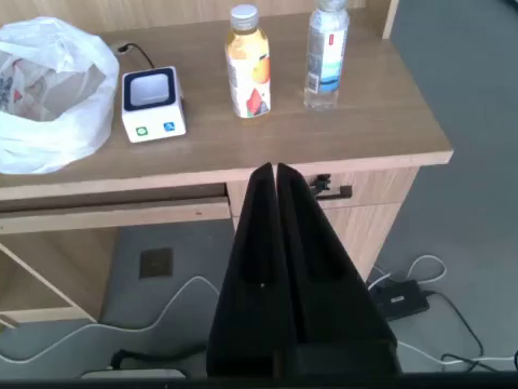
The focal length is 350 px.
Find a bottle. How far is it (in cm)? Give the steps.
Position in the image: (246, 42)
Edge pixels: (228, 62), (268, 59)
Size in pixels = √((268 - 228)² + (62 - 59)²) = 40 px
Physical size ≈ 6.2 cm
Distance = focal length · physical size / size in pixels = 350 · 6.2 / 40 = 54.2 cm
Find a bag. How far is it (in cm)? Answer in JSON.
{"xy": [27, 76], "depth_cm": 68.4}
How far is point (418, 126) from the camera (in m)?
0.590
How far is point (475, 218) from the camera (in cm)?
133.8
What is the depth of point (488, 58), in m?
1.837
